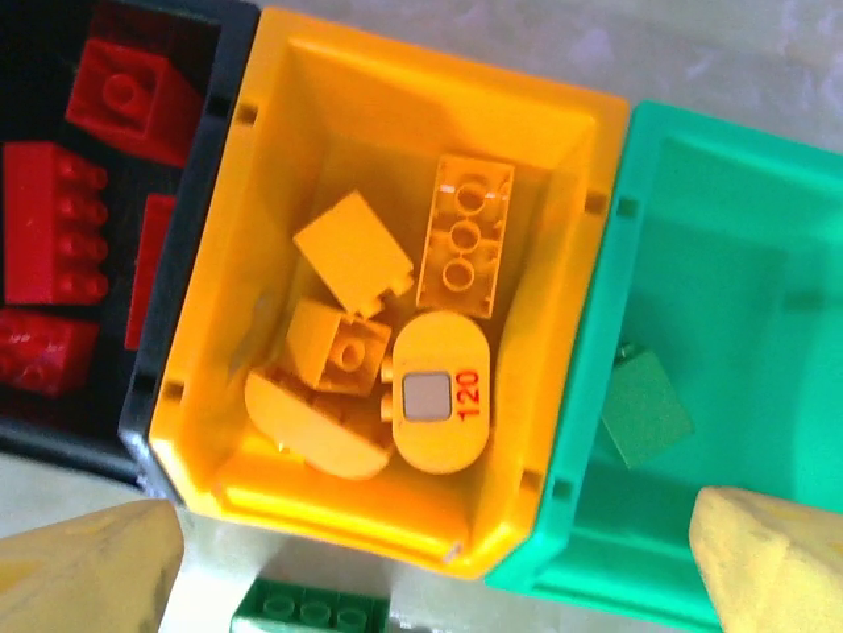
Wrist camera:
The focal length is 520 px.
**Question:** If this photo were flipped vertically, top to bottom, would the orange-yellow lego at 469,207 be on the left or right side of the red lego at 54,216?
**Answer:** Right.

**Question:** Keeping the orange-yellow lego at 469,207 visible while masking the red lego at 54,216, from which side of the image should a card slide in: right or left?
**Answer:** Left.

